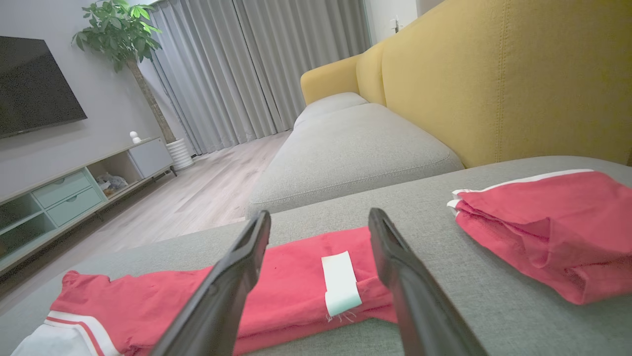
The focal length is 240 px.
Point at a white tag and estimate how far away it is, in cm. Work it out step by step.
Pixel: (343, 299)
Endpoints: (326, 286), (356, 279)
Size in pixels = sqrt((356 - 326)**2 + (286 - 279)**2) = 31 px
Actual size ~ 2.5 cm
Distance = focal length * actual size / size in pixels = 240 * 2.5 / 31 = 19.4 cm
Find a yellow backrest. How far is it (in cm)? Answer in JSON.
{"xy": [507, 70], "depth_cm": 43.1}
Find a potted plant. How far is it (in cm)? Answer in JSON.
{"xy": [117, 33], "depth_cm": 244.3}
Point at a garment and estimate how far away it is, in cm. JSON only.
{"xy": [549, 219], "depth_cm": 16.2}
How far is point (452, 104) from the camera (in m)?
0.602
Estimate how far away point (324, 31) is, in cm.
309.7
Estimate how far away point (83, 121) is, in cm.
228.3
